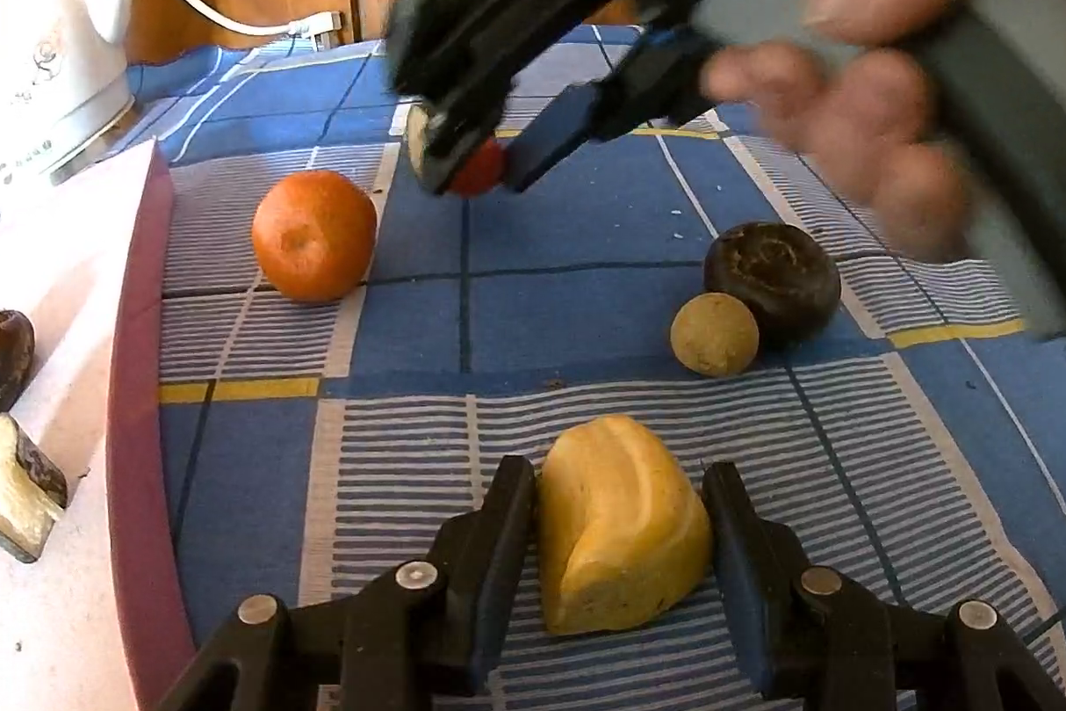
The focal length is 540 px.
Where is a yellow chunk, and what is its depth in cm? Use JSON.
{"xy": [626, 533], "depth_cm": 9.2}
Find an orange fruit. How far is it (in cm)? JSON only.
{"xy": [313, 227], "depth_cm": 13.8}
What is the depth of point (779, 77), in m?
0.076
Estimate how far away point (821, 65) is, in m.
0.072
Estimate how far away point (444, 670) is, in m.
0.061
